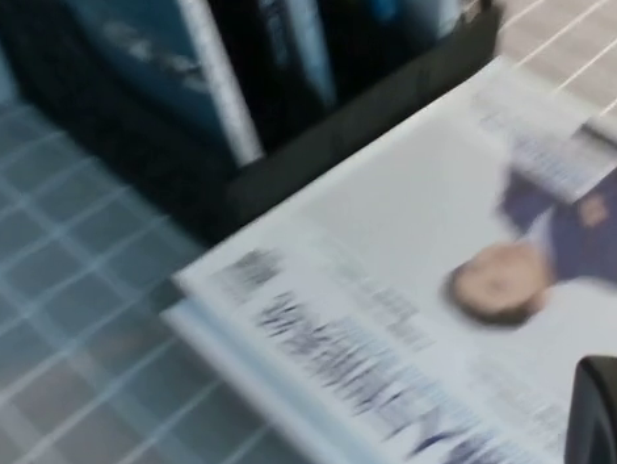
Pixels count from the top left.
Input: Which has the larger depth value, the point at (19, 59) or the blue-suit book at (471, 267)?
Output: The point at (19, 59)
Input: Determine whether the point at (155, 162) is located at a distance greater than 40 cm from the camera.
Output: Yes
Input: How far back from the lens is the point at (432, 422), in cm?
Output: 38.7 cm
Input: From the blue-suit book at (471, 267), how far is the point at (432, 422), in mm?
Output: 99 mm
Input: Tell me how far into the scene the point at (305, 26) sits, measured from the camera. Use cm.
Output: 46.0 cm
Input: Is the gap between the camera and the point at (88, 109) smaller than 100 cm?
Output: Yes
